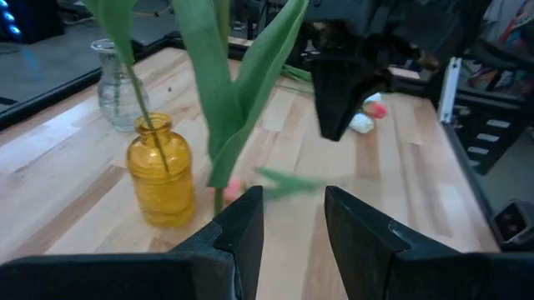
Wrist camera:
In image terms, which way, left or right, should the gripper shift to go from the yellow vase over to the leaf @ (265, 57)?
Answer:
Right.
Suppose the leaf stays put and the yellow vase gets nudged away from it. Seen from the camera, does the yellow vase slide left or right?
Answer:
Left.
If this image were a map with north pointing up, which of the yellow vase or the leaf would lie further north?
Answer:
The leaf.
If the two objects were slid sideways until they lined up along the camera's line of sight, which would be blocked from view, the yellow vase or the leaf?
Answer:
The yellow vase.
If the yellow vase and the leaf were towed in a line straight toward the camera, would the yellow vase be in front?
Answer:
No.
